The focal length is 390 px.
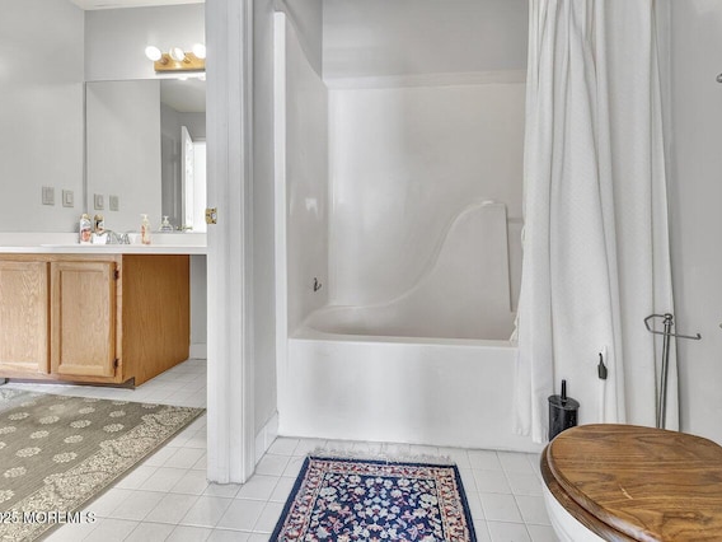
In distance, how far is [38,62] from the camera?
2602 millimetres

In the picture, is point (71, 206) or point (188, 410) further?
point (71, 206)

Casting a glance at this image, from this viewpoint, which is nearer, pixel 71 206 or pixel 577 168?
pixel 577 168

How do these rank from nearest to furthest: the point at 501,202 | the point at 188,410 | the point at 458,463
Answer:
the point at 458,463 → the point at 188,410 → the point at 501,202

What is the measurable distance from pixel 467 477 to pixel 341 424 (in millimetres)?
570

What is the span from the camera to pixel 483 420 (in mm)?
1606

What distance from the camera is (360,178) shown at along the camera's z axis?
2591 mm

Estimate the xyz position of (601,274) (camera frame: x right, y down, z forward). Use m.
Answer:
(0.81, 0.01, 1.27)

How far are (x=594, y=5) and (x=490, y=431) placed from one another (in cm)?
163

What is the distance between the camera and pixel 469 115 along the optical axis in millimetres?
2470

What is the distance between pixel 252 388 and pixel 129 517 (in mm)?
513

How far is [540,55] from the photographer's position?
1376 millimetres

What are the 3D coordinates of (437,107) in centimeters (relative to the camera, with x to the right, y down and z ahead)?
(50, -105, 250)

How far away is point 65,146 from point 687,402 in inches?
144

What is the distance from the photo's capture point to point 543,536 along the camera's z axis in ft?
3.72

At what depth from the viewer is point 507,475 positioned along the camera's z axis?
144 cm

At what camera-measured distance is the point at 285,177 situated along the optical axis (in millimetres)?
1744

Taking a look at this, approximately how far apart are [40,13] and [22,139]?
2.78 ft

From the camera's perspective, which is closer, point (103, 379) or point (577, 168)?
point (577, 168)

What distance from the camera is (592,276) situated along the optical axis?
1288 millimetres

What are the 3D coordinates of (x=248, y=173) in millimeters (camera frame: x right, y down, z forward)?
(-397, -345, 1412)

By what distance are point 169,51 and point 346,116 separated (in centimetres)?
132

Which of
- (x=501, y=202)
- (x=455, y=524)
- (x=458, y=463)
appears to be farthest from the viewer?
(x=501, y=202)
